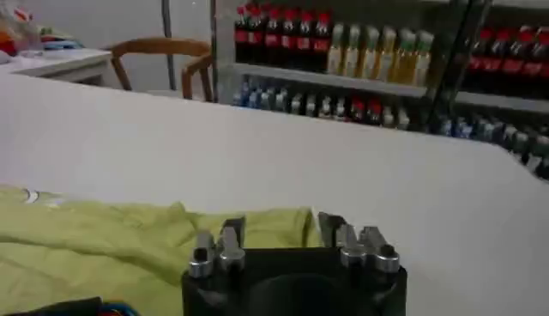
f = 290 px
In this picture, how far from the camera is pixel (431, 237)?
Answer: 31.6 cm
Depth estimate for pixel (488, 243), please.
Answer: 31.4 cm
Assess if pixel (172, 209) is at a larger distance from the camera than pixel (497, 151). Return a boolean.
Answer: false
